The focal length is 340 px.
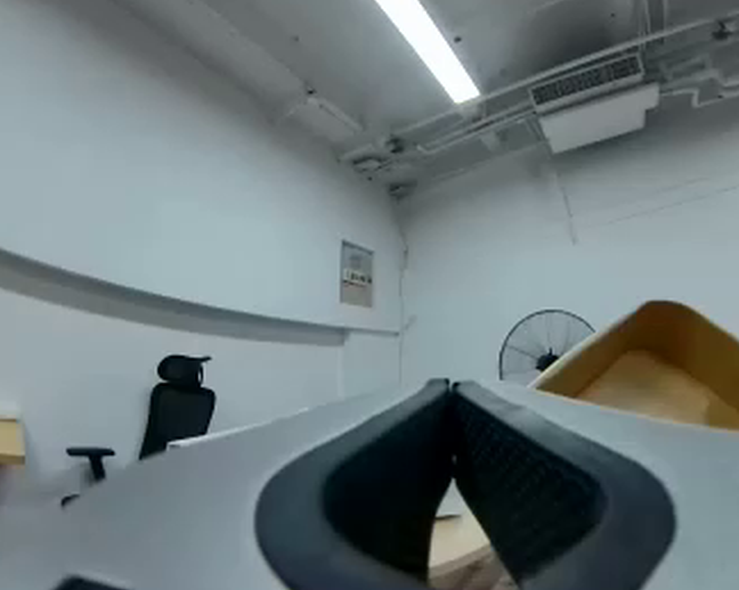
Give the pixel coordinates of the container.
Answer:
(678,365)

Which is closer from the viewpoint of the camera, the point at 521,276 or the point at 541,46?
the point at 541,46

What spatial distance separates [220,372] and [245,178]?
1.330 m

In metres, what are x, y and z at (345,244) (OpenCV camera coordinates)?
(-0.231, -0.462, 3.238)

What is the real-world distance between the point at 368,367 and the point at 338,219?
4.705 ft

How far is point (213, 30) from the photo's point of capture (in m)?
1.856

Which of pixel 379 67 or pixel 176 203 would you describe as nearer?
pixel 176 203

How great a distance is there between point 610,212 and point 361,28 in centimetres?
262.8

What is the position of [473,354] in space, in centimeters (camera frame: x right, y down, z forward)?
(97.3, 59.6, 324.6)

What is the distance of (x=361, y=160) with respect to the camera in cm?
336.5

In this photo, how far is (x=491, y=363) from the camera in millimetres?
3117

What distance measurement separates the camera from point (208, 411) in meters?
1.714

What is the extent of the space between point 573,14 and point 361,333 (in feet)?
11.052

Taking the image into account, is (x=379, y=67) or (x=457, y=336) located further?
(x=457, y=336)

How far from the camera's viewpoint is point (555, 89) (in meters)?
2.037

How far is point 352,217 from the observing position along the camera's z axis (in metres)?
3.346

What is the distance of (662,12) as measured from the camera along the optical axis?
1466 mm

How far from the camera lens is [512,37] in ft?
6.745
